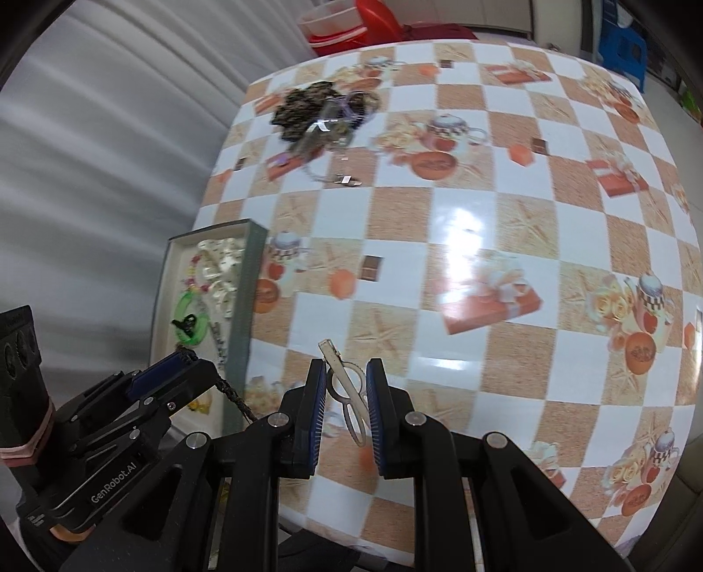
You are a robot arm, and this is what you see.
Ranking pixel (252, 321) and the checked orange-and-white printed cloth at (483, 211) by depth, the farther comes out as pixel (252, 321).
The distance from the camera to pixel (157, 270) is 58 cm.
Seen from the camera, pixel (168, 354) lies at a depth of 38 cm.
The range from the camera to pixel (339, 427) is 25 cm.
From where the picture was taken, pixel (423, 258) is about 25 cm away.
